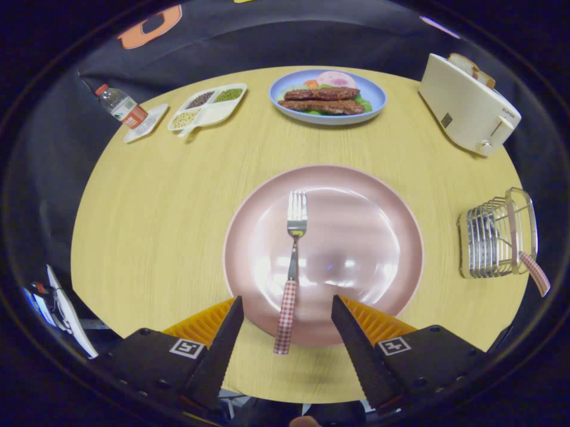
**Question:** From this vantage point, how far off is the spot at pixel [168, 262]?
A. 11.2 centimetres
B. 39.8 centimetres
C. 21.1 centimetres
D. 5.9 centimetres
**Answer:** C.

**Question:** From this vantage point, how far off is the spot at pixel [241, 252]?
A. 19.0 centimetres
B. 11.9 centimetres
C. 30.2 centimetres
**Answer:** A.

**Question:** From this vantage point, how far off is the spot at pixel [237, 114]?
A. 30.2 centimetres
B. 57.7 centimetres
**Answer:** A.

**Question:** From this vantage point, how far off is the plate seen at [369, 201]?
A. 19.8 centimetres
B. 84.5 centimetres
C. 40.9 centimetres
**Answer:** A.

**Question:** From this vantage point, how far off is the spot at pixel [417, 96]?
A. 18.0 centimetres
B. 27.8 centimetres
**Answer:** B.

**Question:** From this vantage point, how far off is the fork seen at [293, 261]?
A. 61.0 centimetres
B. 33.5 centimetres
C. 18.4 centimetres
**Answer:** C.

